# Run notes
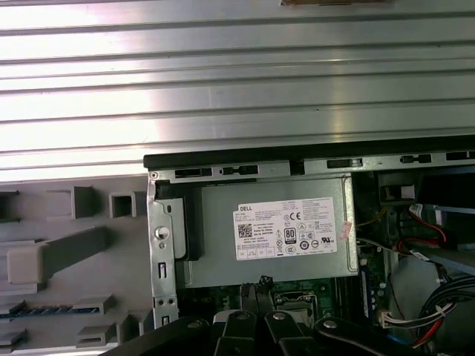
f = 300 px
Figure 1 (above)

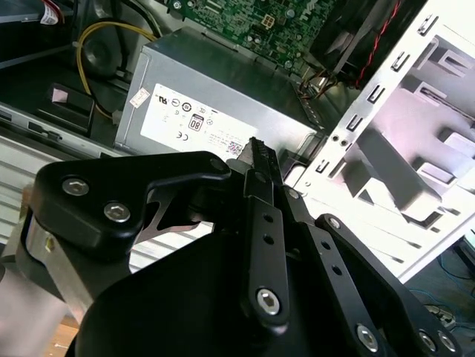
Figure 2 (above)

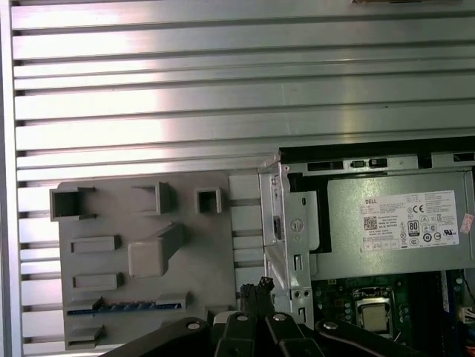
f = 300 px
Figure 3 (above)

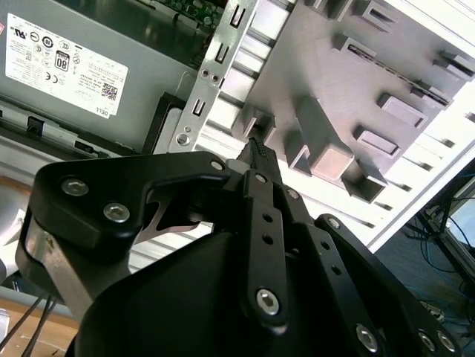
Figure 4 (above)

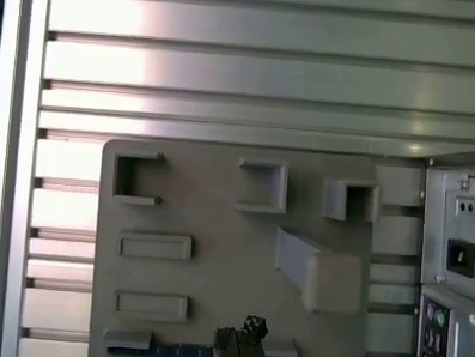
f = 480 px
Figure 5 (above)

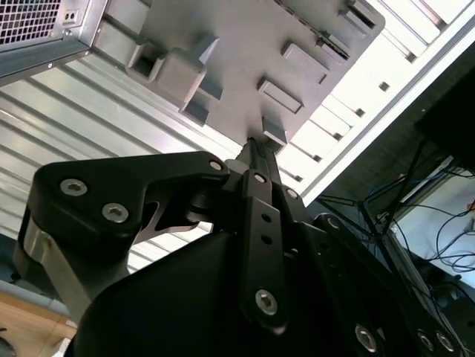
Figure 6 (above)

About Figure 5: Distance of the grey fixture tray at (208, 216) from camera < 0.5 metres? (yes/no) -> yes
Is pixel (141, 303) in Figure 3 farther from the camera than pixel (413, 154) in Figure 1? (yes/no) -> yes
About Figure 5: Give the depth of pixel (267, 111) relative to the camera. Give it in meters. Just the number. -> 0.39
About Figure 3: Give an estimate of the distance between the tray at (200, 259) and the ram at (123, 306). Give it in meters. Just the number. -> 0.11
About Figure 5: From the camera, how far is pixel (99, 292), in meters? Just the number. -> 0.36
